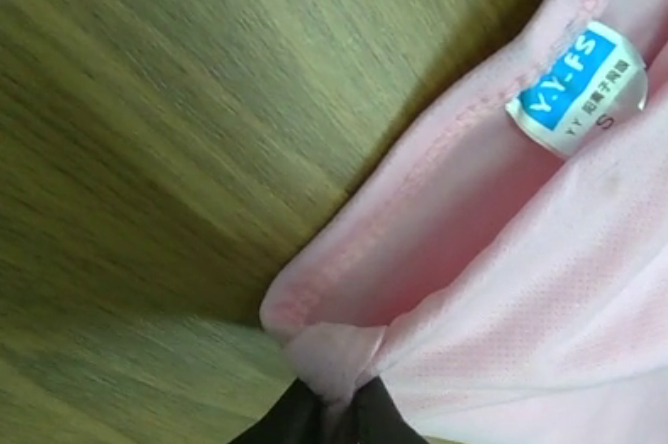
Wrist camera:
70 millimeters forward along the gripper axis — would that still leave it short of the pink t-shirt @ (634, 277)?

no

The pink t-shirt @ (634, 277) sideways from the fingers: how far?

7.5 centimeters to the right

